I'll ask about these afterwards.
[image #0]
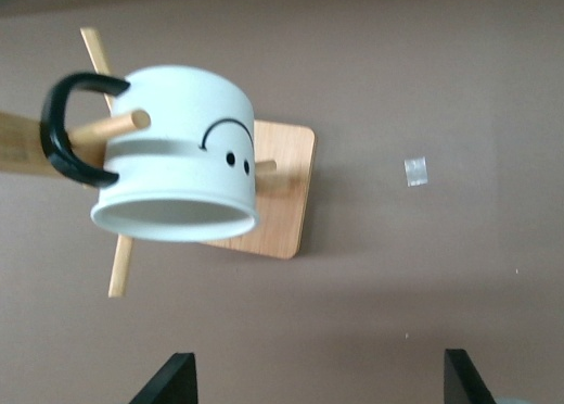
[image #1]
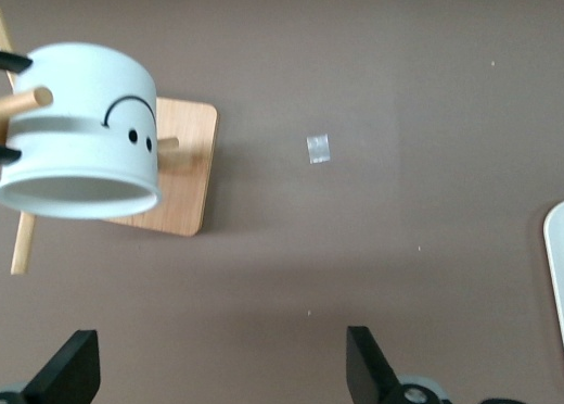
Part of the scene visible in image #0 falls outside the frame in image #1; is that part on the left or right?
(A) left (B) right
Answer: (A) left
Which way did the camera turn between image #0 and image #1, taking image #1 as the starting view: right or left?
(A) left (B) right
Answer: (A) left
